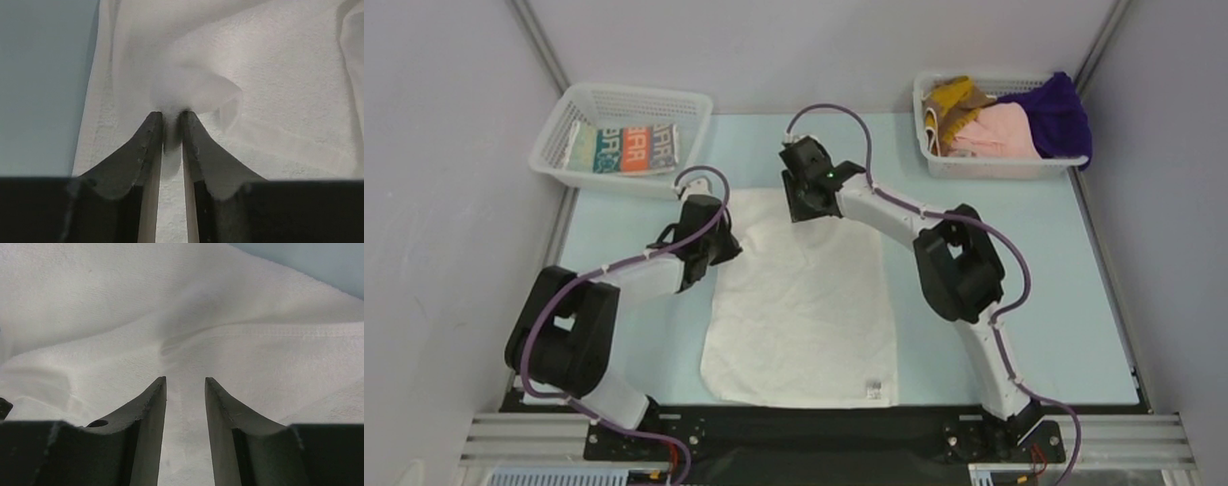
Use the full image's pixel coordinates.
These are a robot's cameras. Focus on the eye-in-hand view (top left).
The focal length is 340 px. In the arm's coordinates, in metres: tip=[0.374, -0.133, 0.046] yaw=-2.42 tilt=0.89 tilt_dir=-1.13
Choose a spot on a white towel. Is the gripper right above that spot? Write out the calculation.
White towel: at (242, 26)
Where the gripper would land: (152, 112)
Error right in the image ≈ 0.052 m
Error up in the image ≈ 0.044 m
Image right, in the arm's axes = (cos(yaw), sin(yaw)) = (cos(-2.42), sin(-2.42)) = (-0.751, -0.661)
Image up, in the arm's axes = (-sin(yaw), cos(yaw)) = (0.661, -0.751)
Move = error right · image right + error up · image up = 0.052 · (-0.751, -0.661) + 0.044 · (0.661, -0.751) = (-0.010, -0.067) m
New position = tip + move = (0.374, -0.133) + (-0.010, -0.067) = (0.364, -0.200) m
Length of the move = √((-0.010)² + (-0.067)²) = 0.068 m
Lined up (within 0.02 m)? 0.068 ≥ 0.02, so no
